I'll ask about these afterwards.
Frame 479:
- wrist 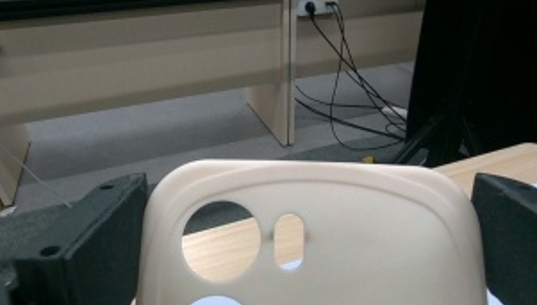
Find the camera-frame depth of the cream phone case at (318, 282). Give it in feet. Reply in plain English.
The z-distance from the camera to the cream phone case at (318, 282) is 0.3 feet.
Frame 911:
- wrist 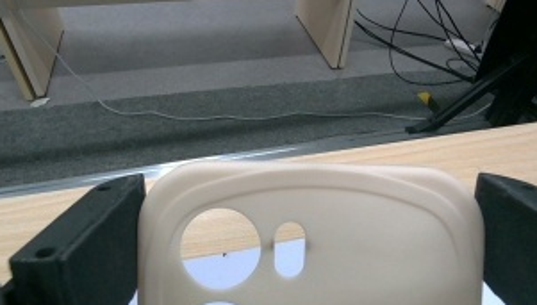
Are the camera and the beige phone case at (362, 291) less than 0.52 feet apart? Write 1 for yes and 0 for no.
1
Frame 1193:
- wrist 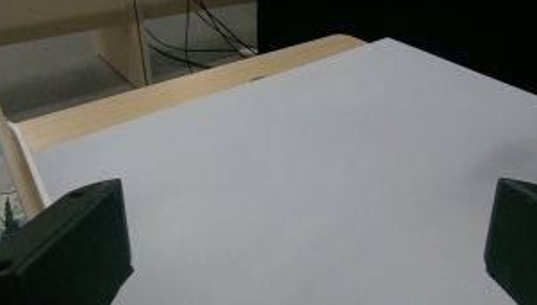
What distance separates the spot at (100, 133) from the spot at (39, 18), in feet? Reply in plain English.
Measured point to point, the spot at (100, 133) and the spot at (39, 18) are 4.3 feet apart.
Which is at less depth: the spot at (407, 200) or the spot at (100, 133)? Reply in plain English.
From the camera's viewpoint, the closer of the spot at (407, 200) and the spot at (100, 133) is the spot at (407, 200).
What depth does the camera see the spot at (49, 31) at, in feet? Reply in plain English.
The distance from the camera to the spot at (49, 31) is 4.8 feet.
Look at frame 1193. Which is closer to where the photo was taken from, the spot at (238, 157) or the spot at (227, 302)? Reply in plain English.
Between the spot at (238, 157) and the spot at (227, 302), the one more in the foreground is the spot at (227, 302).
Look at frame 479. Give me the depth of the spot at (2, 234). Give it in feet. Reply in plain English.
Relative to the camera, the spot at (2, 234) sits at a depth of 4.5 feet.
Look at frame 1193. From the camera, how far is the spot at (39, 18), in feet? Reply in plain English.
The camera sees the spot at (39, 18) at a depth of 4.7 feet.
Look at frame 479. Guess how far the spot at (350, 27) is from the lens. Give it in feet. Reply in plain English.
The spot at (350, 27) appears at a camera distance of 5.3 feet.
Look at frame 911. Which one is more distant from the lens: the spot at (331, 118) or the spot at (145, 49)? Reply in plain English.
Seen from the camera, of the spot at (331, 118) and the spot at (145, 49) the further one is the spot at (145, 49).
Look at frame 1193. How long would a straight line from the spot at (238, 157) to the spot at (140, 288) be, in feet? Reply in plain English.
distance from the spot at (238, 157) to the spot at (140, 288) is roughly 0.5 feet
